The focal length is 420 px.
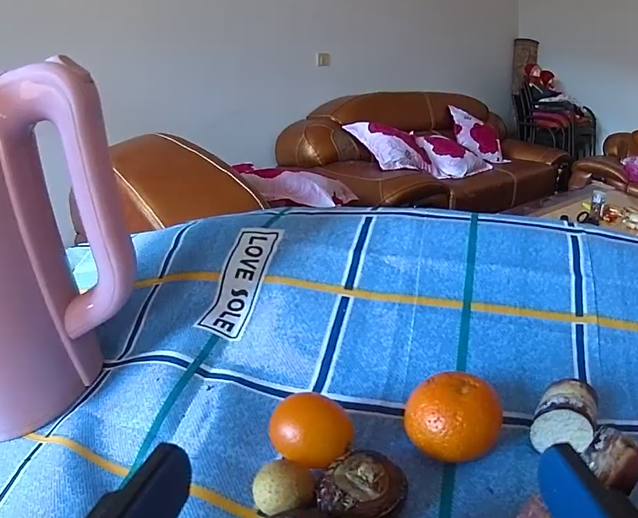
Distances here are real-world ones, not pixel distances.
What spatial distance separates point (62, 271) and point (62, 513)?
149mm

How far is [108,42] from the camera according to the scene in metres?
1.702

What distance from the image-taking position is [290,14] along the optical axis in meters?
2.255

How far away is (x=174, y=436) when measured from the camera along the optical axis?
19.6 cm

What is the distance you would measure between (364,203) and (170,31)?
1.379 m

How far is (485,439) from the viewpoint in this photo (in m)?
0.162

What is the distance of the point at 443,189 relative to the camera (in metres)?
2.007

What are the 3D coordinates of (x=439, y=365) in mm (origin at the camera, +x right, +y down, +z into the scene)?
(70, 61, 231)

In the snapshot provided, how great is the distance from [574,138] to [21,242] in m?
3.914

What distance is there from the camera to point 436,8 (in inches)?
114.28

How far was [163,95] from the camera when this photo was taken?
1977mm

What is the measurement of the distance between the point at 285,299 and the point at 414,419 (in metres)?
0.127

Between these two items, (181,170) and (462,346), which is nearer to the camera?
(462,346)

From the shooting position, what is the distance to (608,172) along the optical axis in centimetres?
259.3

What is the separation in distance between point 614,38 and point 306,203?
12.245 feet

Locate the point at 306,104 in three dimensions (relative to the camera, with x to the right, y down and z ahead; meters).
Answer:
(-0.090, -0.970, 2.517)

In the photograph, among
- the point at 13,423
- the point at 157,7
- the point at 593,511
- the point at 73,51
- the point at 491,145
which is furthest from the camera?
the point at 491,145

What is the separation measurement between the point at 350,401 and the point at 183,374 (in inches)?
3.98

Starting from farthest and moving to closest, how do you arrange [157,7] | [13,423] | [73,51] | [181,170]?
[157,7], [73,51], [181,170], [13,423]

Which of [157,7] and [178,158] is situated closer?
[178,158]

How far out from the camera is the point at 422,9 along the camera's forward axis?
2.831 m

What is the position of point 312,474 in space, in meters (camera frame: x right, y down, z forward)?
(-0.004, 0.091, 0.162)

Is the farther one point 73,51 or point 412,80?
point 412,80
